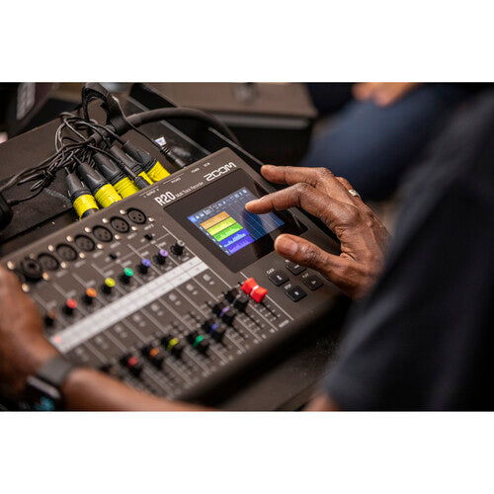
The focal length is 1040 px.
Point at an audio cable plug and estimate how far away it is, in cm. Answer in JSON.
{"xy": [146, 162], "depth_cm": 135.4}
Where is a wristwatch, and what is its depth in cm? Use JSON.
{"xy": [46, 385], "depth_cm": 108.8}
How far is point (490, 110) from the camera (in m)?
0.898
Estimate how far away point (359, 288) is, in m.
1.281
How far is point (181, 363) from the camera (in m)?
1.151
